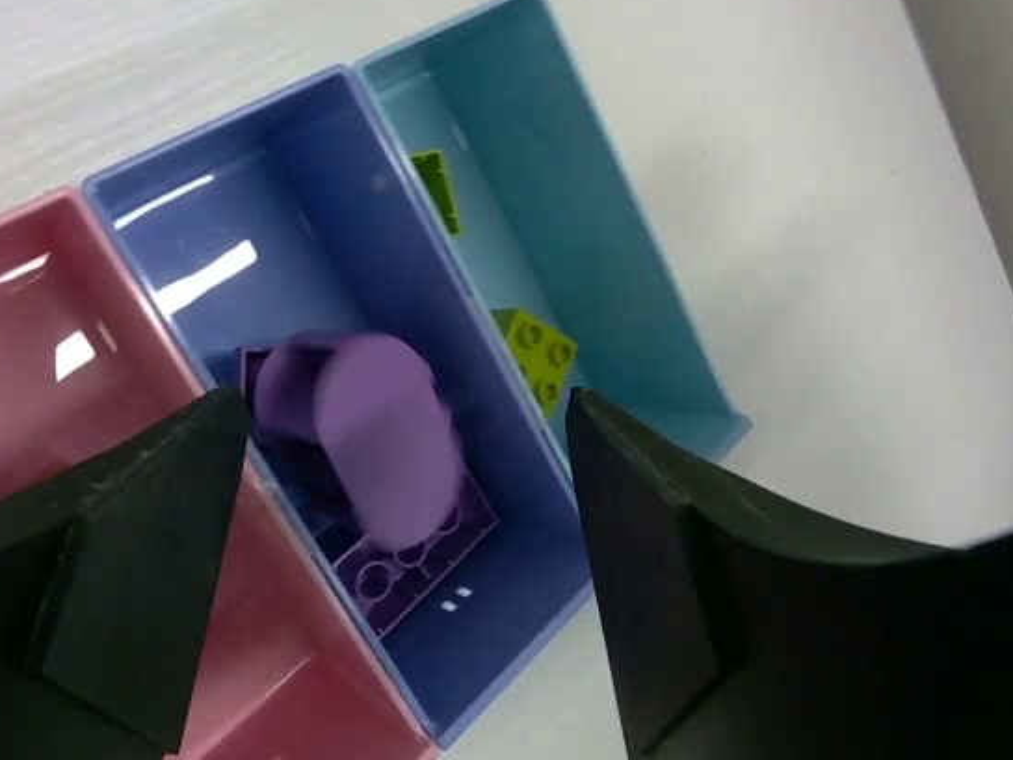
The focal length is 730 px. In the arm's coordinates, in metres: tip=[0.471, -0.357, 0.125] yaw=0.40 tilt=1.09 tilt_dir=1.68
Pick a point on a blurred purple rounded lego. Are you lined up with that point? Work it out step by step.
Blurred purple rounded lego: at (378, 426)
Spot straight below the gripper: (329, 409)
Gap right in the image: about 0.015 m
Gap up in the image: about -0.004 m
Image right, in the arm's axes = (cos(yaw), sin(yaw)) = (cos(0.40), sin(0.40)) = (0.921, 0.389)
Image up, in the arm's axes = (-sin(yaw), cos(yaw)) = (-0.389, 0.921)
Move = gap right * image right + gap up * image up = 0.015 * (0.921, 0.389) + (-0.004) * (-0.389, 0.921) = (0.015, 0.002) m
Goal = tip + move = (0.471, -0.357) + (0.015, 0.002) = (0.486, -0.355) m
Distance to move = sqrt(0.015^2 + 0.002^2) = 0.015 m
Lined up (within 0.02 m)? 0.015 < 0.02, so yes
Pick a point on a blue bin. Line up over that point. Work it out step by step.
Blue bin: at (225, 240)
Spot straight below the gripper: (329, 409)
Gap right in the image: about -0.015 m
Gap up in the image: about 0.056 m
Image right, in the arm's axes = (cos(yaw), sin(yaw)) = (cos(0.40), sin(0.40)) = (0.921, 0.389)
Image up, in the arm's axes = (-sin(yaw), cos(yaw)) = (-0.389, 0.921)
Move = gap right * image right + gap up * image up = -0.015 * (0.921, 0.389) + 0.056 * (-0.389, 0.921) = (-0.036, 0.046) m
Goal = tip + move = (0.471, -0.357) + (-0.036, 0.046) = (0.435, -0.311) m
Distance to move = sqrt((-0.036)^2 + 0.046^2) = 0.058 m
Lined up to begin with (within 0.02 m)? 0.058 >= 0.02, so no
